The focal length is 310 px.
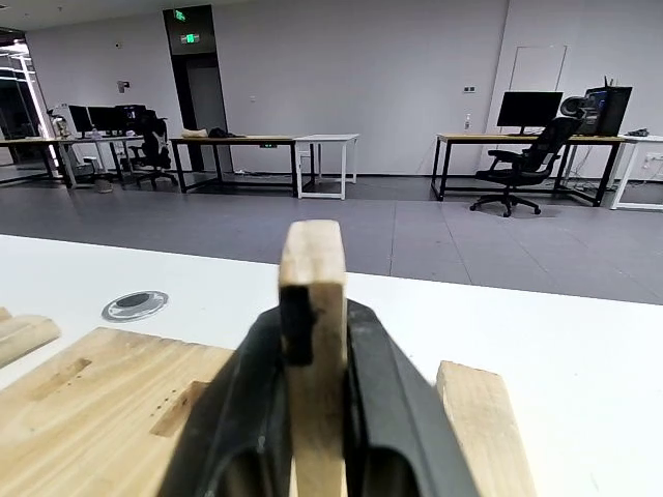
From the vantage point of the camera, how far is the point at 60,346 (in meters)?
0.252

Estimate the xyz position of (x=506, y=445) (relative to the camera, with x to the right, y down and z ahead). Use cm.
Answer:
(8.2, 8.0, 14.4)

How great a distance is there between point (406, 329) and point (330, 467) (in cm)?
19.2

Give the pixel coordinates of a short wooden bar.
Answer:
[312,272]

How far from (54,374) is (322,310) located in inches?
8.61

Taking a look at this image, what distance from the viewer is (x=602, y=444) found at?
16.8cm

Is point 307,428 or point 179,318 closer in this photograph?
point 307,428

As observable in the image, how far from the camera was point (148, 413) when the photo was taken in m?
0.166

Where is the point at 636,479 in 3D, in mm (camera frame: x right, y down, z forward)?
(154, 104, 151)

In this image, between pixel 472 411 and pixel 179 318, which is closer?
pixel 472 411

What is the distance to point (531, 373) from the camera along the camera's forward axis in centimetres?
21.4

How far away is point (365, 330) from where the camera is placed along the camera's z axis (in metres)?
0.073

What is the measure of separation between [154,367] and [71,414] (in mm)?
44

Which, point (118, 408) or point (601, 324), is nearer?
point (118, 408)

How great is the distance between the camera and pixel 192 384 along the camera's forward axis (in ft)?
0.597

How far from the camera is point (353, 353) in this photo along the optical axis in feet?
0.220

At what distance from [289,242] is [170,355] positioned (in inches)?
6.56

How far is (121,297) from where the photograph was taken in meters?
0.313
